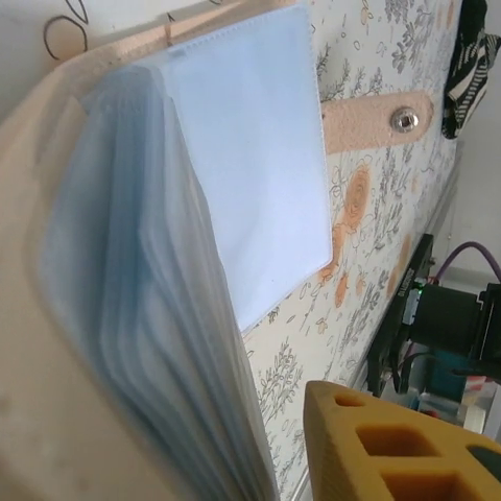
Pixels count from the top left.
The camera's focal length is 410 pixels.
Q: Where does the floral cloth seen at (377, 47) sit relative to the end effector, in its frame, along all three axes in mm? Use a full sentence.
A: In gripper coordinates, the offset from the fingertips to the floral cloth seen at (377, 47) is 69 mm right, 76 mm up and 172 mm forward.
